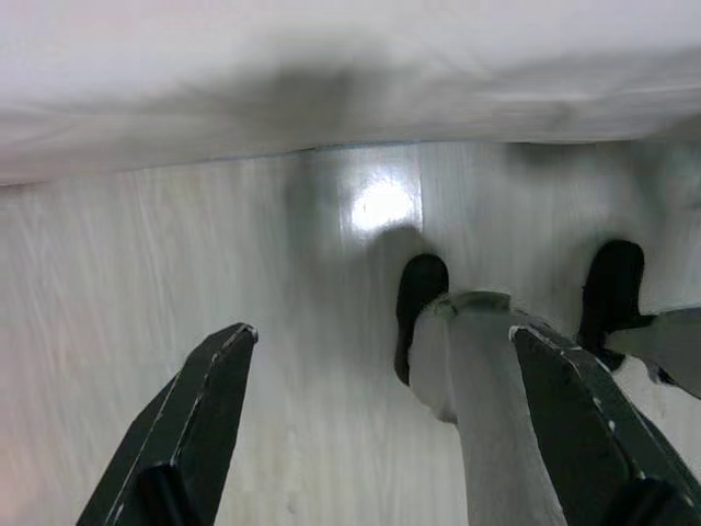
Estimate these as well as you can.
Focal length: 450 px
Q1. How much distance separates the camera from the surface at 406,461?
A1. I'd say 690mm.

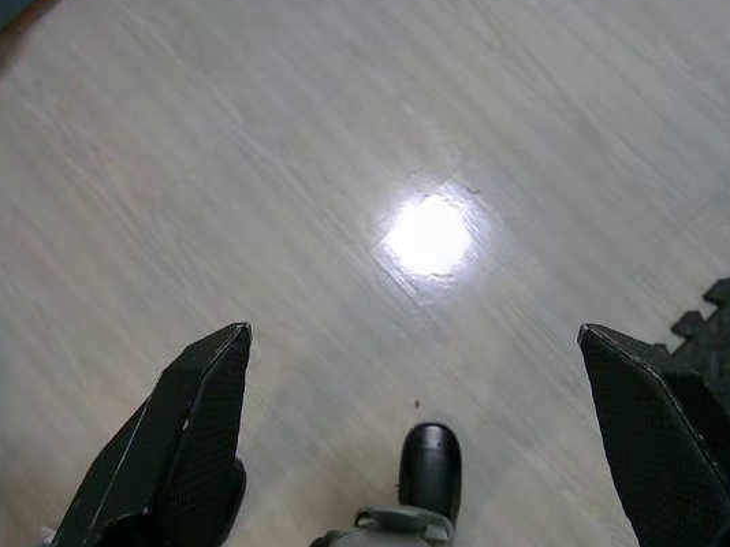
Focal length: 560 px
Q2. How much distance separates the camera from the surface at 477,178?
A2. I'd say 708mm.

